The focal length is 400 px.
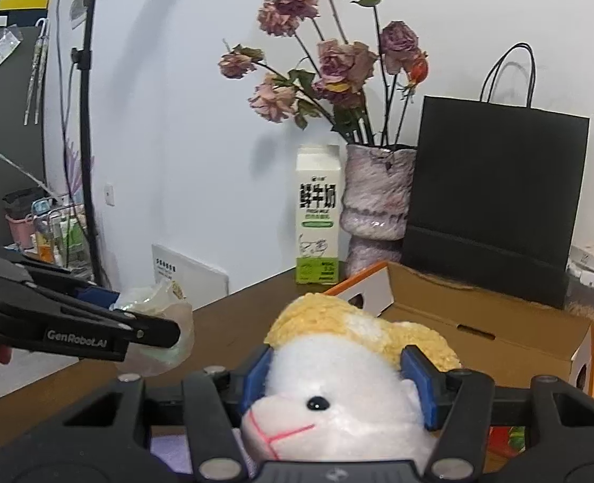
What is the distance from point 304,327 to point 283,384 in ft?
0.121

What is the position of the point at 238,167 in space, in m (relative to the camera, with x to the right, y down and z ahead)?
(-0.150, -0.186, 0.975)

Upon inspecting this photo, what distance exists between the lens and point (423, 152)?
549mm

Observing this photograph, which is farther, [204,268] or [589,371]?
[204,268]

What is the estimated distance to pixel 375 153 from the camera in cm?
57.4

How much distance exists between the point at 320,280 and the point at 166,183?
2.480 ft

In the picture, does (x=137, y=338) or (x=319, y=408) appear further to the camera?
(x=137, y=338)

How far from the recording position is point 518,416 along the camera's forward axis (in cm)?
7.8

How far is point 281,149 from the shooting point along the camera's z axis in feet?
2.850

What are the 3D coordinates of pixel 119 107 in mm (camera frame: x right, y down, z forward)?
(-695, -519, 1355)

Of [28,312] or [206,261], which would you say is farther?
[206,261]

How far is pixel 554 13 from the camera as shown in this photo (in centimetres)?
44.0

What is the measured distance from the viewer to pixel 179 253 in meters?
1.244

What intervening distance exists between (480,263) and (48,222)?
172.1 centimetres

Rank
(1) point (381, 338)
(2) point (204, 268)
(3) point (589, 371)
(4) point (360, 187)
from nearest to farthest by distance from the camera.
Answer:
(1) point (381, 338)
(3) point (589, 371)
(4) point (360, 187)
(2) point (204, 268)

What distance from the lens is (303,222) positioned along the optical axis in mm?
645

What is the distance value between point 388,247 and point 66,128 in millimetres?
2006

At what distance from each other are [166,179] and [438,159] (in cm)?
92.2

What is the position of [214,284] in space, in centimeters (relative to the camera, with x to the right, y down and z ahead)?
(-24.1, 12.2, 113.4)

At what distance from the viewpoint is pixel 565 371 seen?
15.88 inches

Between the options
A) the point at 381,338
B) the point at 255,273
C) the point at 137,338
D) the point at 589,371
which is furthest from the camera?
the point at 255,273

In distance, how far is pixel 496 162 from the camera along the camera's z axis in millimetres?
475

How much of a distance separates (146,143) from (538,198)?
1.199 metres
